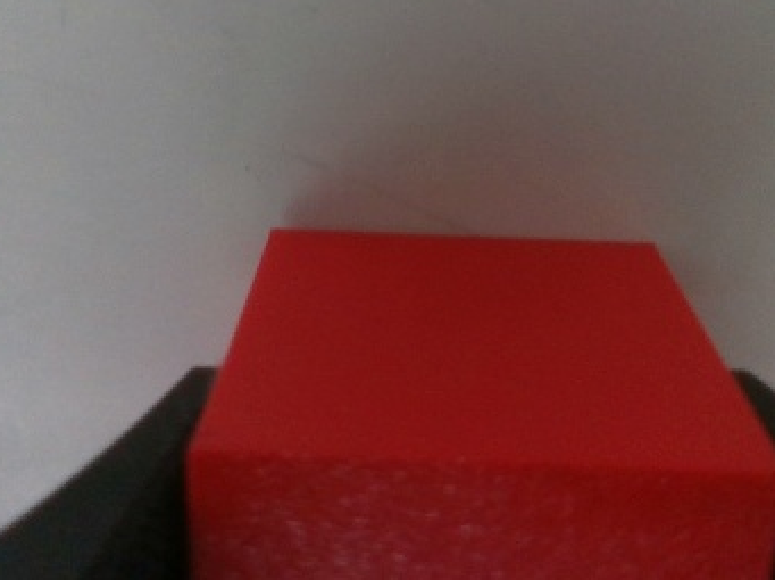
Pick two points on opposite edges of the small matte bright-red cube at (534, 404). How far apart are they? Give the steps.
True span: about 5.0 cm
Edges: (207, 404), (746, 404)
Span in the image = 746 - 207 = 539 px
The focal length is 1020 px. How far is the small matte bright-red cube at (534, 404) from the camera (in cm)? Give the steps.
Depth = focal length * true span / span in the image = 1020 * 5.0 / 539 = 9.5 cm
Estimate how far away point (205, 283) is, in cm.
13.0
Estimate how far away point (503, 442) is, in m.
0.088
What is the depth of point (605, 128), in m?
0.122
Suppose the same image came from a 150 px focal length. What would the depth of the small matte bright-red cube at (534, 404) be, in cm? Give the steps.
Depth = focal length * true span / span in the image = 150 * 5.0 / 539 = 1.4 cm
